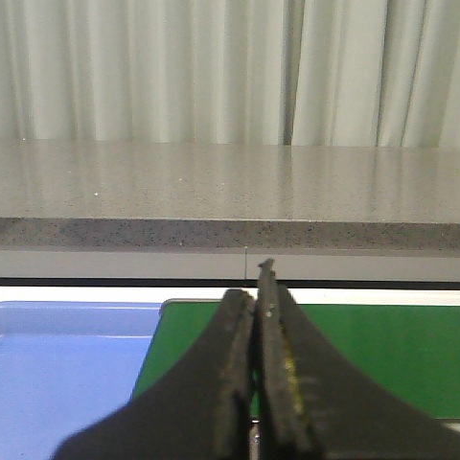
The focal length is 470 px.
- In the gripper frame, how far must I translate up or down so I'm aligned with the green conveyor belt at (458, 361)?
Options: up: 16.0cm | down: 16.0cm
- down: 16.0cm
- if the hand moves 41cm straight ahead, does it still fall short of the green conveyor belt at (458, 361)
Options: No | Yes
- No
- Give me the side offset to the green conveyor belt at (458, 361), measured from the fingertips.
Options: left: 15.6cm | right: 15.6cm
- right: 15.6cm
